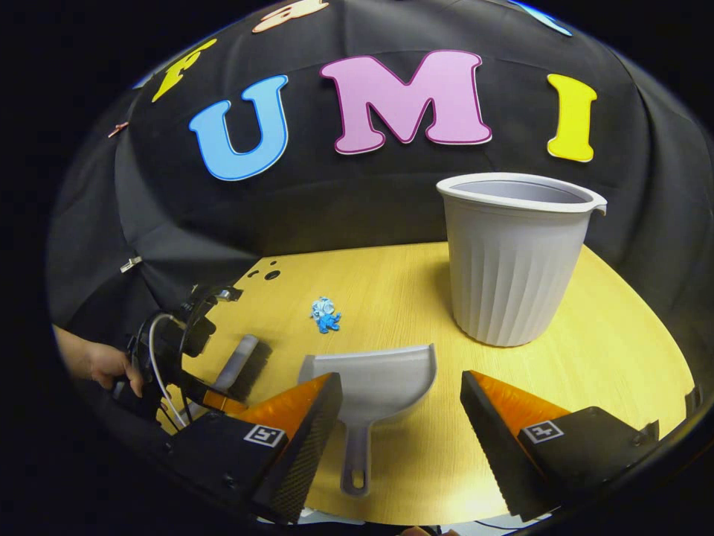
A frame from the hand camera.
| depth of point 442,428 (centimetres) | 20.8 |
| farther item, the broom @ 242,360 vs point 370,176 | point 370,176 |
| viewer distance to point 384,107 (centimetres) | 39.2 |
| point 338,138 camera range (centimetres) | 46.2 |
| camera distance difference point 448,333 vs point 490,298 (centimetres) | 10.0 |
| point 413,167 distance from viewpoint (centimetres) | 47.6 |
